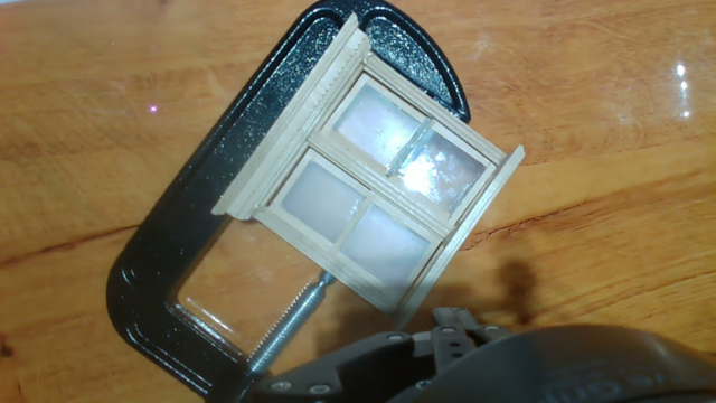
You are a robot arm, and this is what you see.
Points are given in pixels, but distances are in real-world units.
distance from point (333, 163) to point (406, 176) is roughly 5.1cm
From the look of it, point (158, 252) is 34.9cm from the camera.
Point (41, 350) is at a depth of 36.2cm.
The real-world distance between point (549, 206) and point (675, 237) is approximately 9.6cm.
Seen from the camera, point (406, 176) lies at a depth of 34.5cm.
